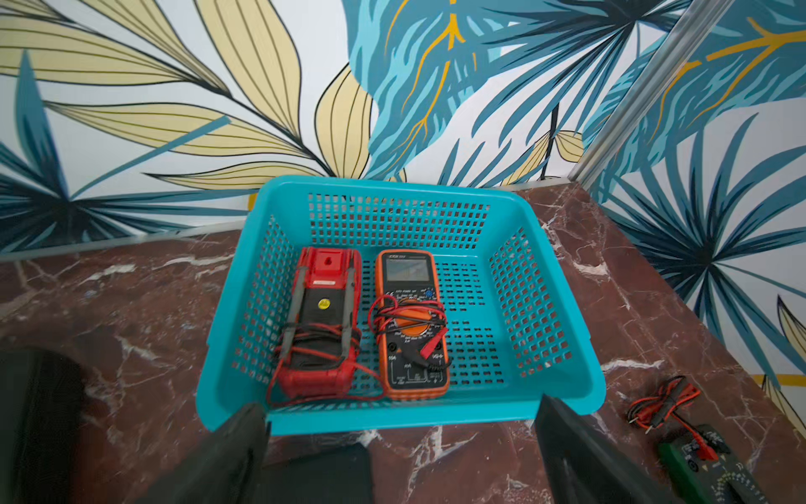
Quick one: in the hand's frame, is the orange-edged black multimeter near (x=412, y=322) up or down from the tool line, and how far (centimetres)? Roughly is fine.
It's 13 centimetres down in the gripper's frame.
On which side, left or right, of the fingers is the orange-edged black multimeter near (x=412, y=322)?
Confirmed: right.
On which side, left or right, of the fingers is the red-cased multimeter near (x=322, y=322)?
Confirmed: left.
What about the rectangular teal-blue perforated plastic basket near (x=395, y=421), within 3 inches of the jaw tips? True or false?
False.
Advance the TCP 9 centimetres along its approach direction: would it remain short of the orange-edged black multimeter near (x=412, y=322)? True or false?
True.
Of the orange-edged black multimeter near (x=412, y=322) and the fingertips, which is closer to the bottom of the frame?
The fingertips are closer to the bottom edge than the orange-edged black multimeter near (x=412, y=322).
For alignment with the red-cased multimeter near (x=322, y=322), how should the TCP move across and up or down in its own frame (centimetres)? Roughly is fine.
Go 9 centimetres left and 11 centimetres down.
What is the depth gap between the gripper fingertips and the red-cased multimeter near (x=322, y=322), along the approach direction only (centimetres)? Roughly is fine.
Close to 18 centimetres.
